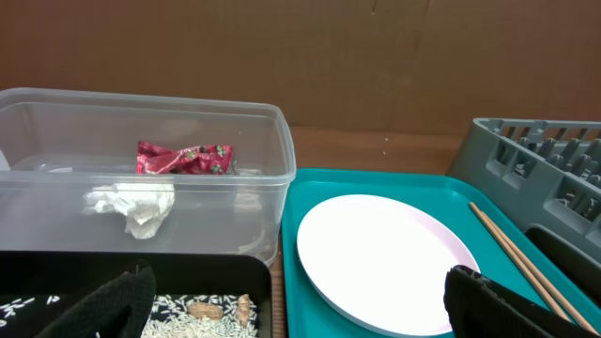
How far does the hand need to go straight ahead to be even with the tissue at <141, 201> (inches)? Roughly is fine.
The tissue at <141, 201> is 6 inches ahead.
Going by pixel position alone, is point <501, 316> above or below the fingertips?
Point <501, 316> appears below the fingertips in the picture.
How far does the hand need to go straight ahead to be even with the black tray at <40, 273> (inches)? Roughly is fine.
The black tray at <40, 273> is 4 inches ahead.
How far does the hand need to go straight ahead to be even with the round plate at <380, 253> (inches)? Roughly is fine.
The round plate at <380, 253> is 7 inches ahead.
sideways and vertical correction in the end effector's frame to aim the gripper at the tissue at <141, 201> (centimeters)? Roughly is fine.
The alignment correction needed for the tissue at <141, 201> in gripper coordinates is 13 centimeters left and 6 centimeters down.
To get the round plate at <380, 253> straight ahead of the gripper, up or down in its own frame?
In the gripper's frame, the vertical direction toward the round plate at <380, 253> is down.
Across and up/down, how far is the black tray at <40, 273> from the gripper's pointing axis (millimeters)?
The in-plane displacement from the gripper axis to the black tray at <40, 273> amounts to 205 millimeters left and 107 millimeters down.
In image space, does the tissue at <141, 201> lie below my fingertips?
No.
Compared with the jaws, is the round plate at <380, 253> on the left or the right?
Going by the photo, right.
